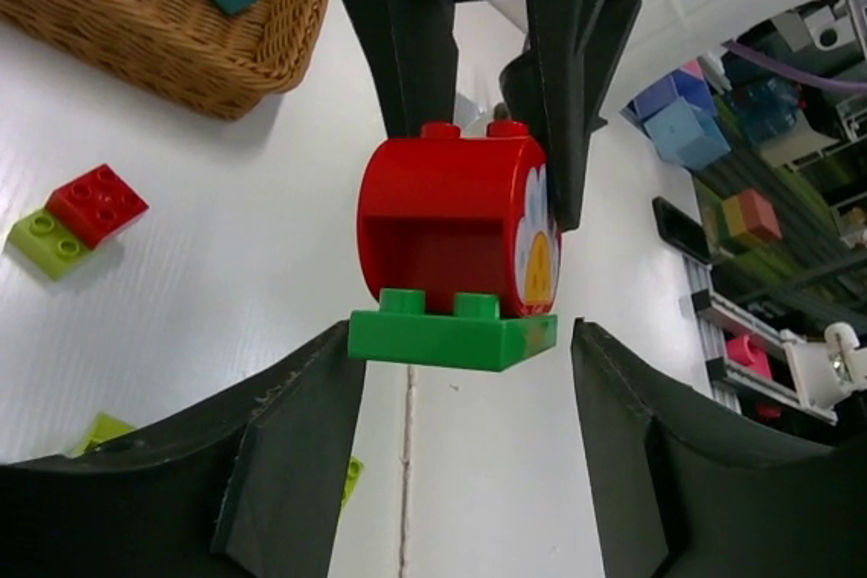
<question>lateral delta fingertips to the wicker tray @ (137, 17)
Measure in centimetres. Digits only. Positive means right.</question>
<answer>-19.1</answer>
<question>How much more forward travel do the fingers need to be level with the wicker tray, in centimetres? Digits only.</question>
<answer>23.9</answer>
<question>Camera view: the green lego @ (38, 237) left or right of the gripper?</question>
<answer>left</answer>
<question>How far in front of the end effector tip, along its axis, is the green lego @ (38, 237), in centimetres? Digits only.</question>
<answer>12.0</answer>
